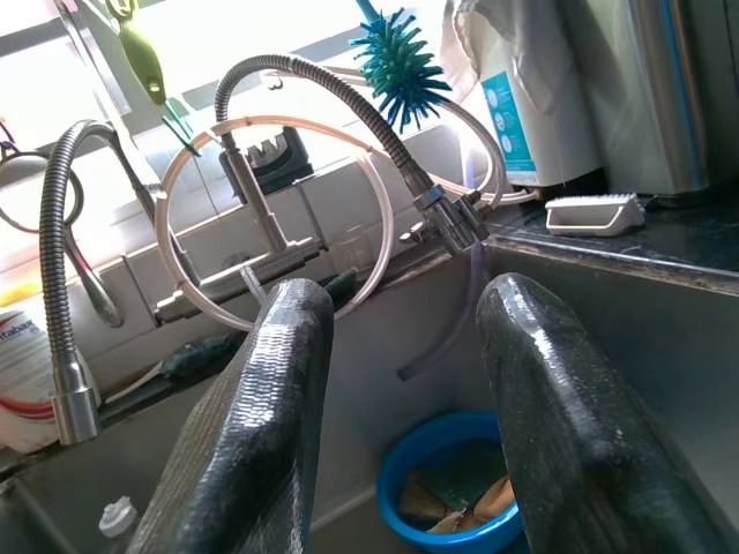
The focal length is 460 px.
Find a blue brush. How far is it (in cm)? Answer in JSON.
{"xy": [398, 72], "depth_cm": 34.3}
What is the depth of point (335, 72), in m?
0.36
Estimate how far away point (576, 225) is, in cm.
38.4
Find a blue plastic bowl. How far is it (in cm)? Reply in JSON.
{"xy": [453, 429], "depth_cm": 50.8}
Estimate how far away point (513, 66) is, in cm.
40.2
